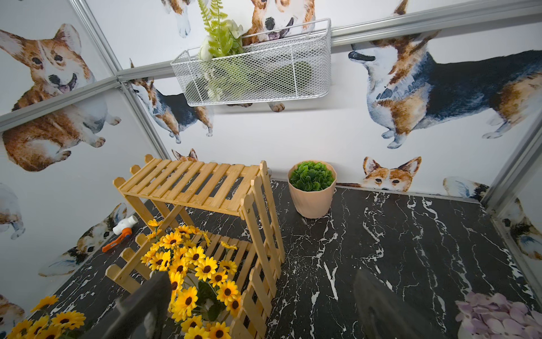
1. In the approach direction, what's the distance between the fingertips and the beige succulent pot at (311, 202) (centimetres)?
36.7 centimetres more.
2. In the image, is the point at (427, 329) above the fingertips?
No.
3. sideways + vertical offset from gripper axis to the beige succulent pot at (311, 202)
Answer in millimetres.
It's 129 millimetres to the right and 215 millimetres down in the gripper's frame.
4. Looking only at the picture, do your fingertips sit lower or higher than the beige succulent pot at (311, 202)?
The fingertips are lower in the picture.
